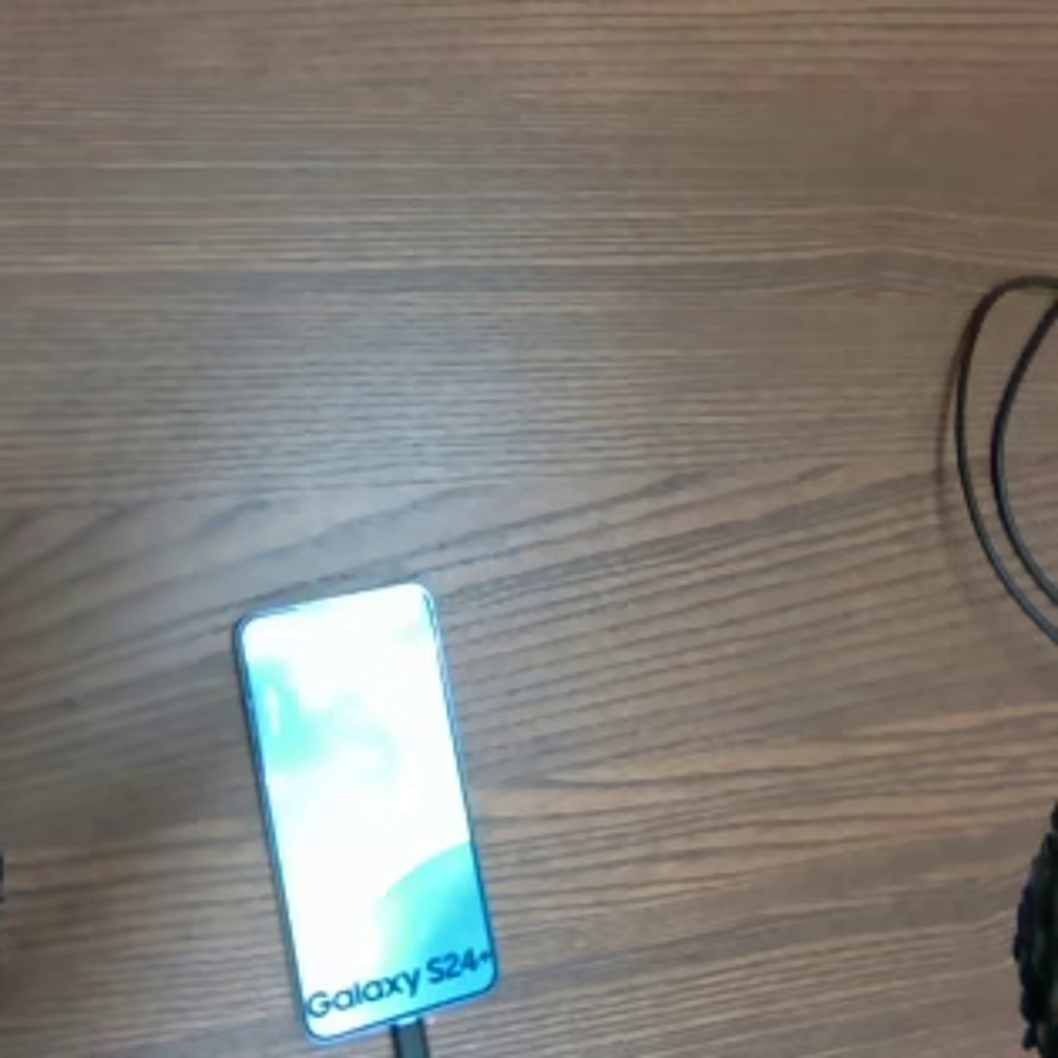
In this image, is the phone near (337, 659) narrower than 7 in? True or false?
True.

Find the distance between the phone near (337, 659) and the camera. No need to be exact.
The phone near (337, 659) sits about 0.42 m away.

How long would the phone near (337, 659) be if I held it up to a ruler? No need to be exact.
I'd put the phone near (337, 659) at 0.16 m.

